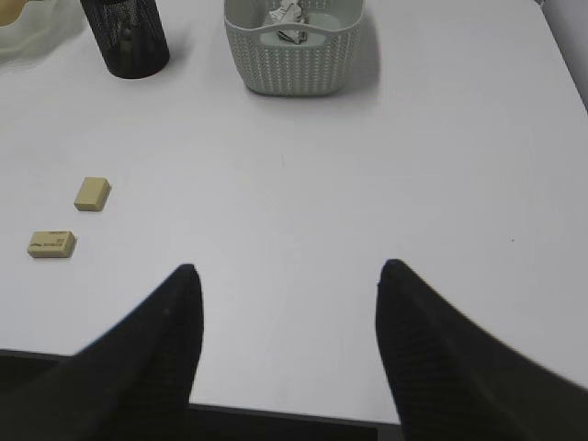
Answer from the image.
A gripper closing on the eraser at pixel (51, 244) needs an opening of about 2.2 cm.
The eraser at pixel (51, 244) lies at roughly 38.6 cm from the camera.
